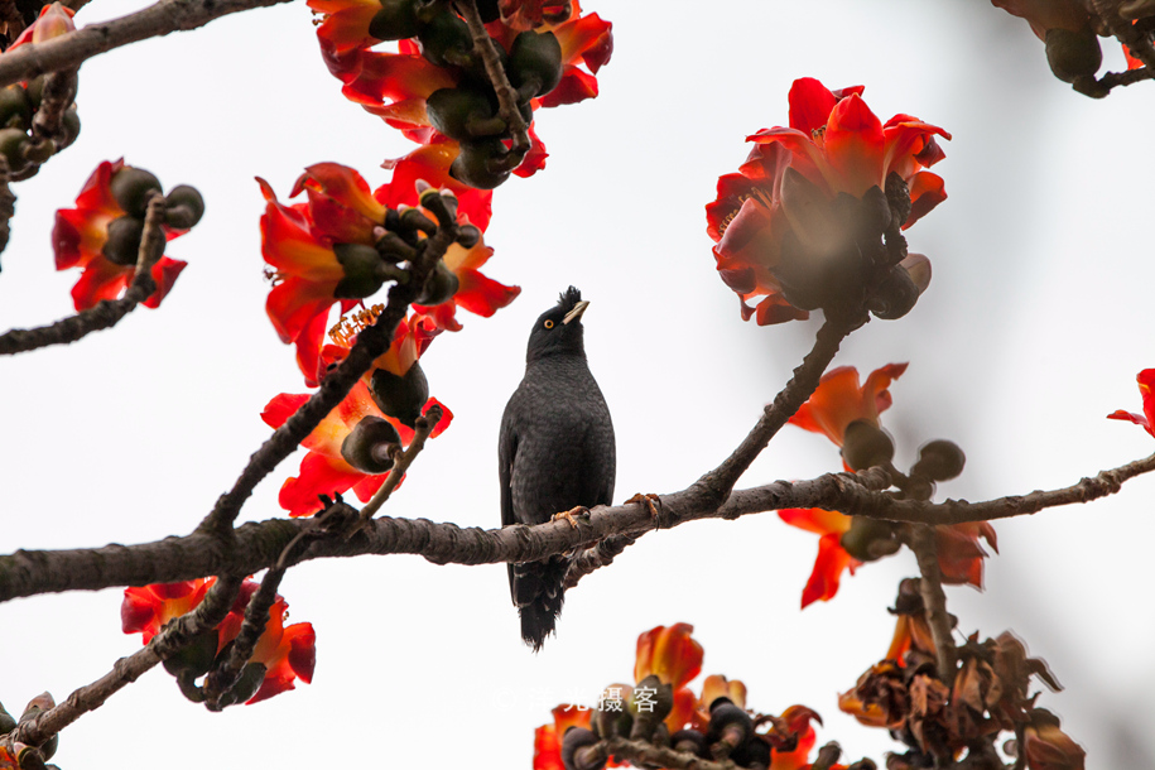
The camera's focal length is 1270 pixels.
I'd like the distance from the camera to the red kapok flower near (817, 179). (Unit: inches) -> 31 in.
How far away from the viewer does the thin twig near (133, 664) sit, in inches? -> 29 in.
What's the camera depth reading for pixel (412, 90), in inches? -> 28 in.
